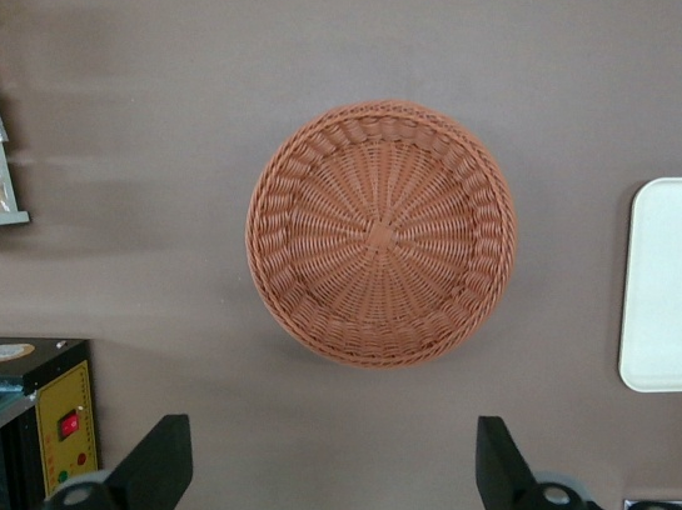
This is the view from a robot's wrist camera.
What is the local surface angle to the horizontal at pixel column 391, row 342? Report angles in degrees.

49

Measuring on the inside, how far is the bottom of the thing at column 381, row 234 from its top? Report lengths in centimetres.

5

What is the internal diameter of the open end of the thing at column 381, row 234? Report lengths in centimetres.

27

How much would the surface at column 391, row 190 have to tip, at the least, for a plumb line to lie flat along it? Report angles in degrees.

90

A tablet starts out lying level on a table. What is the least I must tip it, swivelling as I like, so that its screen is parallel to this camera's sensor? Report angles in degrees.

10

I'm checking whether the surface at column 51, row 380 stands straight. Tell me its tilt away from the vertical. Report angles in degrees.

2

